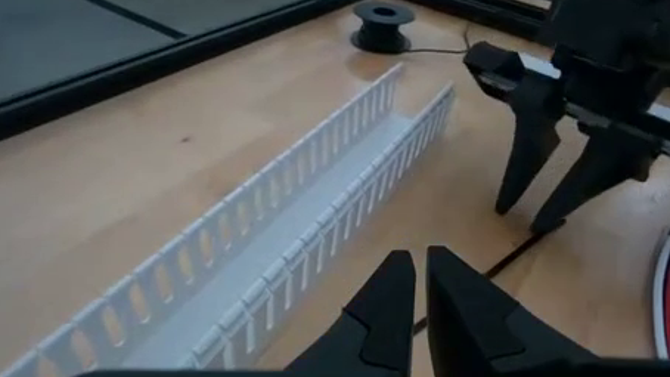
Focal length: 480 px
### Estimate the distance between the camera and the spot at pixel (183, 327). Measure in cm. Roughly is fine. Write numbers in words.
Twenty-four centimetres

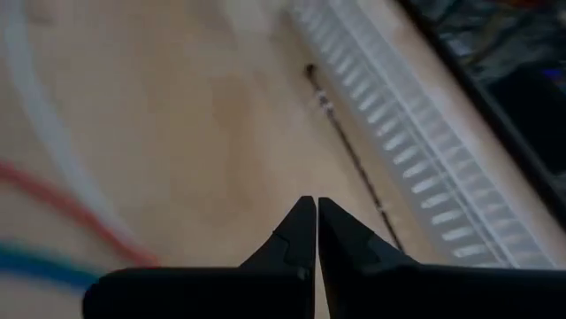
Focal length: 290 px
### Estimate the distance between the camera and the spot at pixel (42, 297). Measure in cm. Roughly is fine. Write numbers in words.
Twelve centimetres

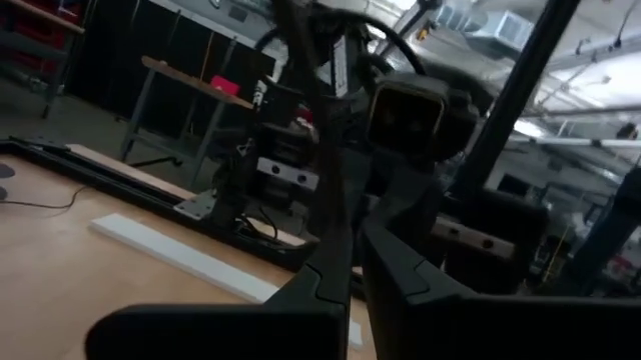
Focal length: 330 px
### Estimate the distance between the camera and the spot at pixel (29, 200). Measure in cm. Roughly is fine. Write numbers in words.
Forty-two centimetres

